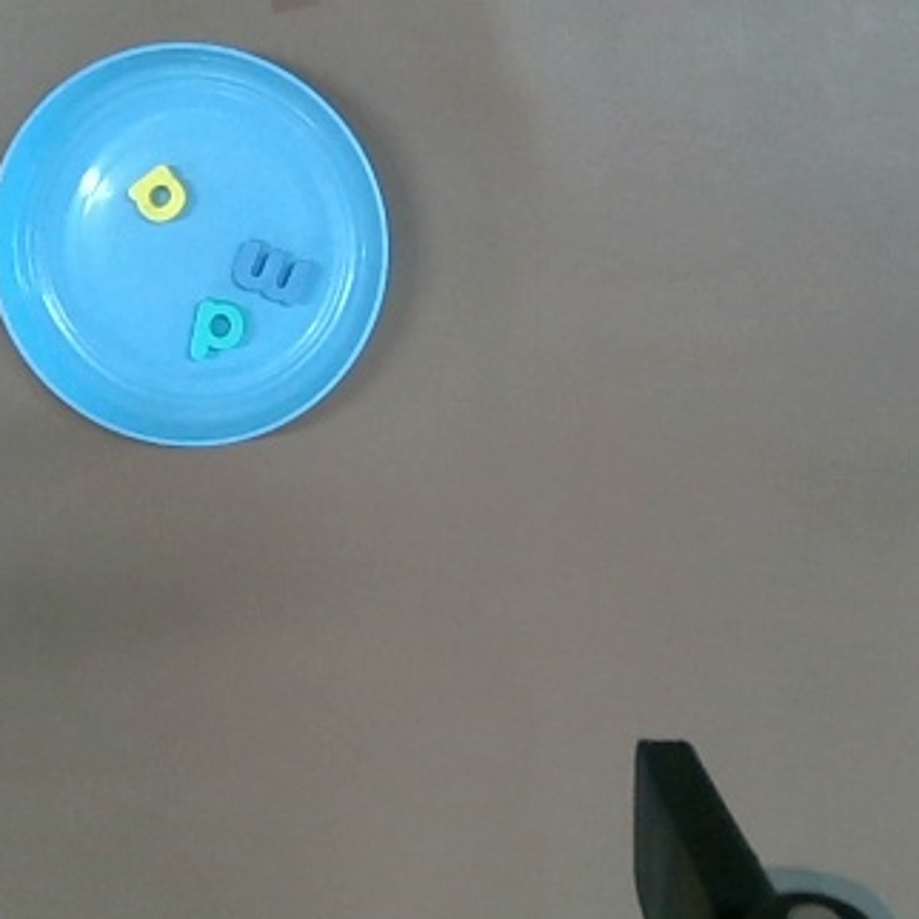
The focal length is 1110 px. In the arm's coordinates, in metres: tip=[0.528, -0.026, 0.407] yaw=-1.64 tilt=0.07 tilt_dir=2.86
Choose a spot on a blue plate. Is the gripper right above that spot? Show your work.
Blue plate: at (186, 218)
Spot straight below the gripper: (374, 343)
Gap right in the picture ≈ -0.093 m
Gap up in the picture ≈ 0.067 m
Picture right, in the arm's axes = (cos(yaw), sin(yaw)) = (cos(-1.64), sin(-1.64)) = (-0.069, -0.998)
Picture up, in the arm's axes = (-sin(yaw), cos(yaw)) = (0.998, -0.069)
Move = gap right * picture right + gap up * picture up = -0.093 * (-0.069, -0.998) + 0.067 * (0.998, -0.069) = (0.073, 0.088) m
Target = tip + move = (0.528, -0.026) + (0.073, 0.088) = (0.601, 0.062) m
Length of the move = sqrt(0.073^2 + 0.088^2) = 0.114 m
Lined up (within 0.02 m)? 0.114 >= 0.02, so no
